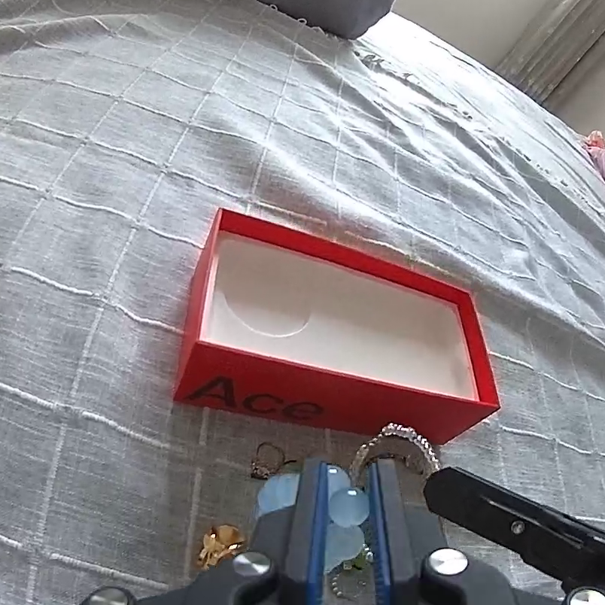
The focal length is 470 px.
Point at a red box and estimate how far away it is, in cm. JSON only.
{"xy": [300, 328], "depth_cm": 24.8}
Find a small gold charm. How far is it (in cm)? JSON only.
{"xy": [221, 542], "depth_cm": 19.2}
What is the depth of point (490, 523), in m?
0.151
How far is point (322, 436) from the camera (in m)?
0.266
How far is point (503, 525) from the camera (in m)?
0.147
